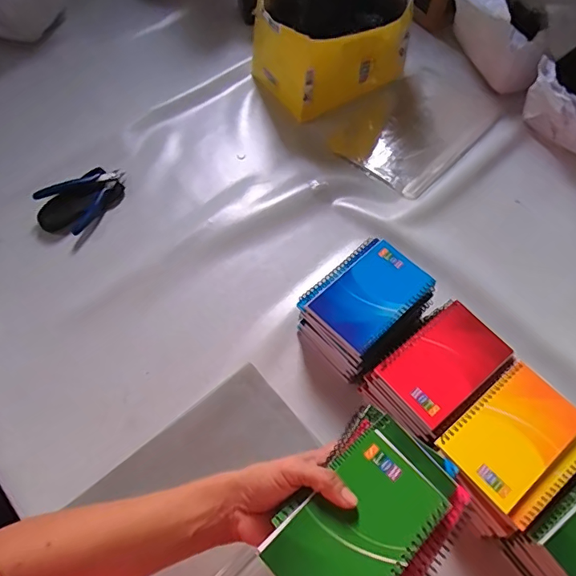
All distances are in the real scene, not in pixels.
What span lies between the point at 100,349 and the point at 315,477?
1.104 feet

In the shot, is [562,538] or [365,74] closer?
[562,538]

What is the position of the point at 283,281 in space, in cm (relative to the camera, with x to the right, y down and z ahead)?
(-0.6, -0.9, 60.3)

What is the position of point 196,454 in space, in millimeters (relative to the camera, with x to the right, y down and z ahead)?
(-99, 182, 505)

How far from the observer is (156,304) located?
589 millimetres

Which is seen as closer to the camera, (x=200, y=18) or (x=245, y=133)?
(x=245, y=133)

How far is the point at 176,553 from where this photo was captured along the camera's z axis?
36.2 centimetres

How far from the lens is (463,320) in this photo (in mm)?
507

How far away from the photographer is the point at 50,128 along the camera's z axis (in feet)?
2.900

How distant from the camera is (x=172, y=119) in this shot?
722 millimetres

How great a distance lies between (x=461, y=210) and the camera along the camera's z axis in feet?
2.173

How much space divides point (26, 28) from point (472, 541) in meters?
1.070

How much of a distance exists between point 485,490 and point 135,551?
0.301m

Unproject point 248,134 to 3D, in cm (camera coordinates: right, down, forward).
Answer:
(-6.2, -24.1, 72.7)

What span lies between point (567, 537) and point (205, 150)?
64.3 cm

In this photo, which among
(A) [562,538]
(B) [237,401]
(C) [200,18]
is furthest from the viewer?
(C) [200,18]

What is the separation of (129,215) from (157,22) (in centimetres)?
46.3

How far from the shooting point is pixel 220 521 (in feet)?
1.205

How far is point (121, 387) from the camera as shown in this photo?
54.0 centimetres

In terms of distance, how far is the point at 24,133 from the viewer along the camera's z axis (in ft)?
2.840

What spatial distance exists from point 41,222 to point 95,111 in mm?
392

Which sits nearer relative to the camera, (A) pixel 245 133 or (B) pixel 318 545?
(B) pixel 318 545

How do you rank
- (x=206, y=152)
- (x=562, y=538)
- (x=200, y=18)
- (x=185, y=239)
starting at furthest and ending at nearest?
(x=200, y=18)
(x=206, y=152)
(x=185, y=239)
(x=562, y=538)
